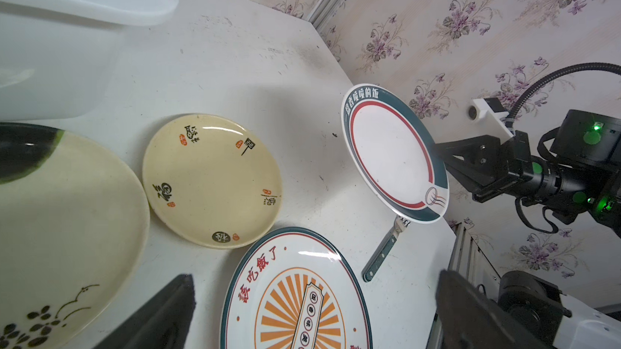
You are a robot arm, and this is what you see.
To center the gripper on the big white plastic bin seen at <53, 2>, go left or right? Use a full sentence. The lateral correction needed for the big white plastic bin seen at <53, 2> is to the left.
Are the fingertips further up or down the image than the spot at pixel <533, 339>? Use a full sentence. The fingertips are further up in the image.
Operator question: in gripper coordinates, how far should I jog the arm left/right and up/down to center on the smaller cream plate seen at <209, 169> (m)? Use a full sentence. The gripper should go 0.120 meters to the left and 0.066 meters down.
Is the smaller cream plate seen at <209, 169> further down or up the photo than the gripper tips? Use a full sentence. The smaller cream plate seen at <209, 169> is further up in the photo.
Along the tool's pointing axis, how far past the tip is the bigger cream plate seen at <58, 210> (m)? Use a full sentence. The bigger cream plate seen at <58, 210> lies ahead of the gripper tips, along the gripper axis, by 0.086 meters.
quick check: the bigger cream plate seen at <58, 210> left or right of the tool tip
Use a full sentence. Relative to the end effector, the bigger cream plate seen at <58, 210> falls on the left.
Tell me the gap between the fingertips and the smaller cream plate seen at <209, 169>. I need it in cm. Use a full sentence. The gap between the jaw tips and the smaller cream plate seen at <209, 169> is about 22.8 centimeters.
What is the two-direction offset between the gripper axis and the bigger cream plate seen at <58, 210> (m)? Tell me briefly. Go 0.190 meters to the left and 0.037 meters down.
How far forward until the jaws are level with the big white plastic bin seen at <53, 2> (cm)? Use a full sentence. To be level with the big white plastic bin seen at <53, 2>, the gripper must still advance 7.4 centimeters.
